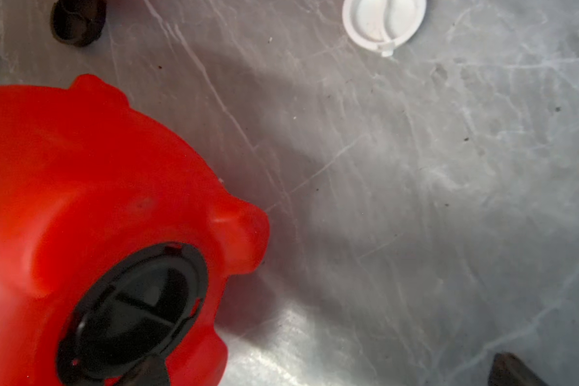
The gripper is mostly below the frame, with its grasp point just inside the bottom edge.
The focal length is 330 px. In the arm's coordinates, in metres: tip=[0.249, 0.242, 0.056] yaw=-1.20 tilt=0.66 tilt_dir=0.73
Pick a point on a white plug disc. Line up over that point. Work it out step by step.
White plug disc: pixel (384, 8)
Spot straight below the gripper: (358, 331)
Offset right in the picture: about 0.013 m
Offset up in the picture: about 0.130 m
Picture right, in the arm's axes = (cos(yaw), sin(yaw)) = (cos(-1.20), sin(-1.20)) = (0.362, -0.932)
Picture up, in the arm's axes = (-sin(yaw), cos(yaw)) = (0.932, 0.362)
Move = offset right * picture right + offset up * picture up = 0.013 * (0.362, -0.932) + 0.130 * (0.932, 0.362) = (0.126, 0.035) m
Target = tip + move = (0.249, 0.242) + (0.126, 0.035) = (0.375, 0.277) m
Distance to move = sqrt(0.126^2 + 0.035^2) = 0.131 m
Already lined up (within 0.02 m)? 0.131 >= 0.02, so no
